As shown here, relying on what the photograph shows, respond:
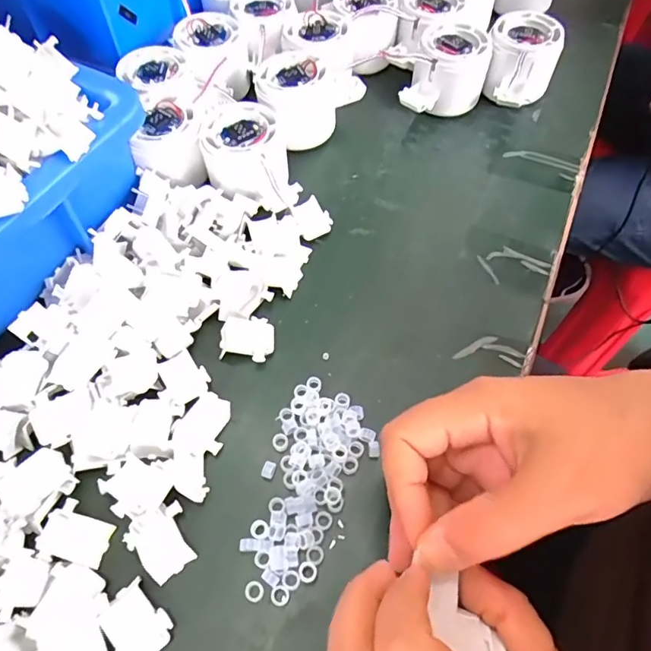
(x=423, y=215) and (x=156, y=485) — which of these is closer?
(x=156, y=485)

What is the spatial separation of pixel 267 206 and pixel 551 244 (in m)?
0.200

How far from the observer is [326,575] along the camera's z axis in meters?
0.245

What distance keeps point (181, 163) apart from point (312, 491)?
23.8 centimetres

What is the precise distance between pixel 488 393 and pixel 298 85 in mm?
269

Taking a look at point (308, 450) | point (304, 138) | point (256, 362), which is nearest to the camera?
point (308, 450)

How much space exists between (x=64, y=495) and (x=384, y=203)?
0.279 metres

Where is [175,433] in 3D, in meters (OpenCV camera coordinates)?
(-0.083, 0.060, 0.278)

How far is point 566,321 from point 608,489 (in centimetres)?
78.6

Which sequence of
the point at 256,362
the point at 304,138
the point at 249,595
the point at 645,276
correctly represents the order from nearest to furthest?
the point at 249,595
the point at 256,362
the point at 304,138
the point at 645,276

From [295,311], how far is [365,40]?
10.10 inches

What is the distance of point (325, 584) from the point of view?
24.3cm

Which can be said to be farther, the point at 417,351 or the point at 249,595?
the point at 417,351

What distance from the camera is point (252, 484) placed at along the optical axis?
0.268 meters

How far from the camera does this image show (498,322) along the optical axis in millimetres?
320

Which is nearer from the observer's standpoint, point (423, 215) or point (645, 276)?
point (423, 215)

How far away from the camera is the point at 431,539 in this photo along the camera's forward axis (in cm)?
19.9

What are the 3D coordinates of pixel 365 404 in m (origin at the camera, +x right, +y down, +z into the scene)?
(0.023, 0.046, 0.294)

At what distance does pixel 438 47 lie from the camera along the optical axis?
39.4 centimetres

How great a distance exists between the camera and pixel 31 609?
232mm

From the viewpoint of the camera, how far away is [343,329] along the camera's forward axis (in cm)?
31.9

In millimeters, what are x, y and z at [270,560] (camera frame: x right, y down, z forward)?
(-27, 116, 246)

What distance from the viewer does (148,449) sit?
0.271 m
